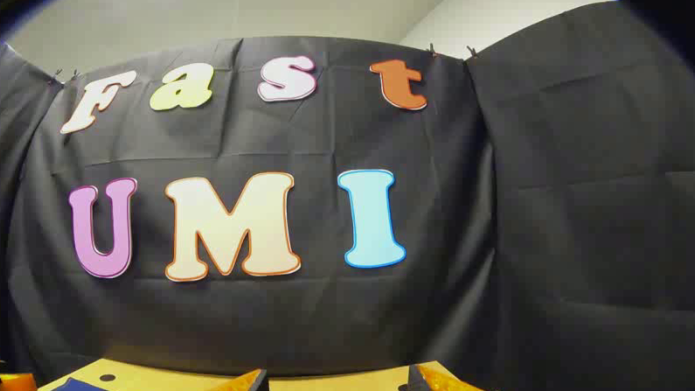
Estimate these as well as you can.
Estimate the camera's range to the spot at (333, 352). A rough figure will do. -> 704 mm.
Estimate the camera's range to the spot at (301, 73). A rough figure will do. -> 986 mm.
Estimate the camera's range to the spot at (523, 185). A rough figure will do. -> 887 mm.
